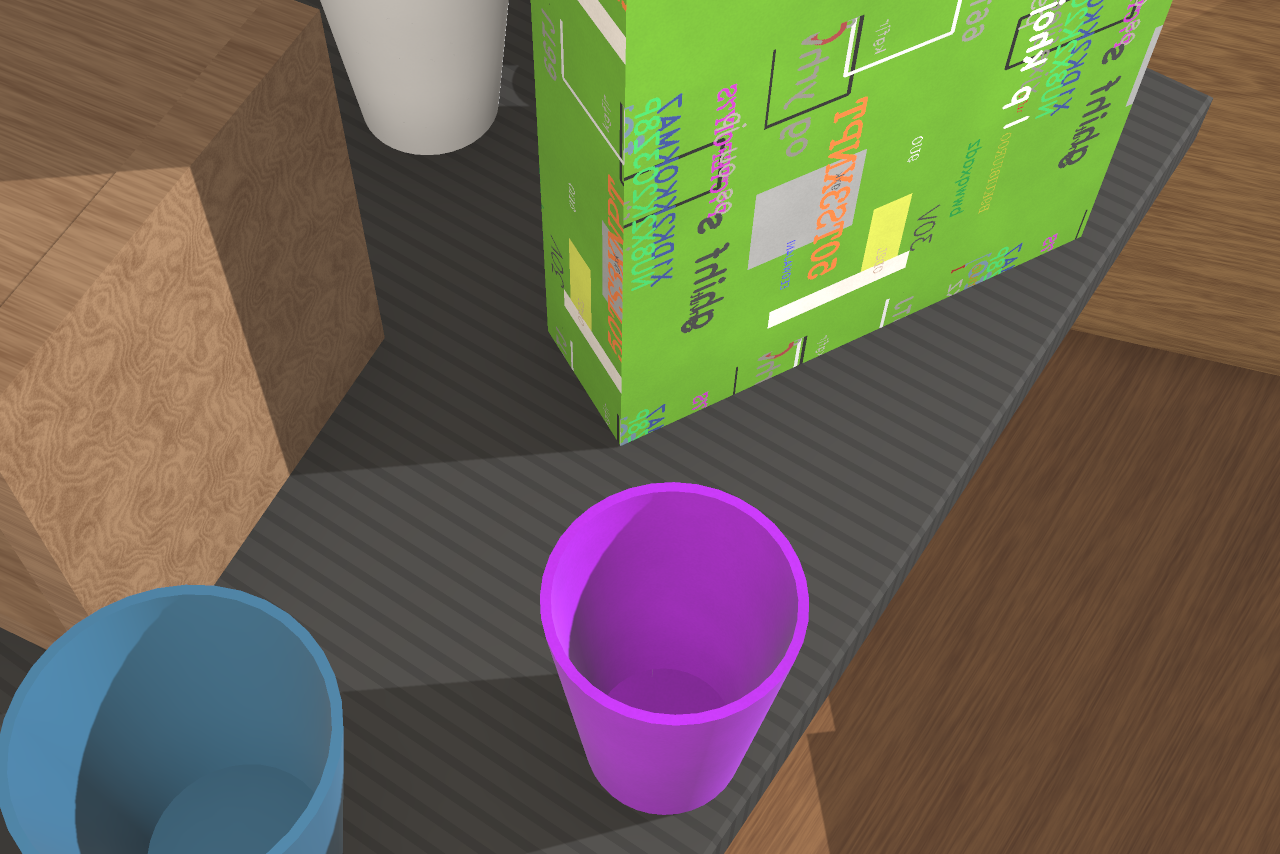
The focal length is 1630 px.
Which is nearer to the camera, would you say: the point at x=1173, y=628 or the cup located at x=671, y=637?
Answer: The cup located at x=671, y=637.
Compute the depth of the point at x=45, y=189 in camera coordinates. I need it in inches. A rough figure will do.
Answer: 17 in.
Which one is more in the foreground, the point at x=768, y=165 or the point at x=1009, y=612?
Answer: The point at x=768, y=165.
